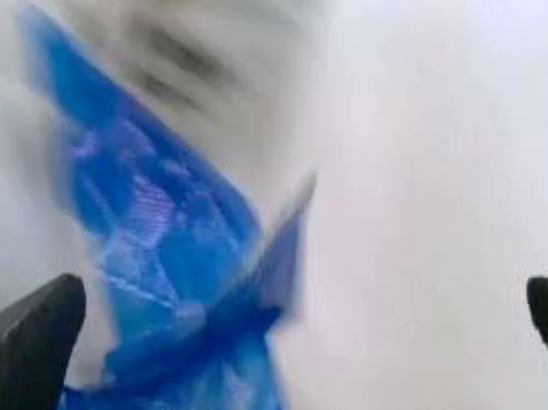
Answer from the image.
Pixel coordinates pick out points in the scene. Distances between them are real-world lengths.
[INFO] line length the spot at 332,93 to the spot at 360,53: 0.031 meters.
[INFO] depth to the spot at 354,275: 0.447 meters.
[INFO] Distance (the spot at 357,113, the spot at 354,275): 0.099 meters.
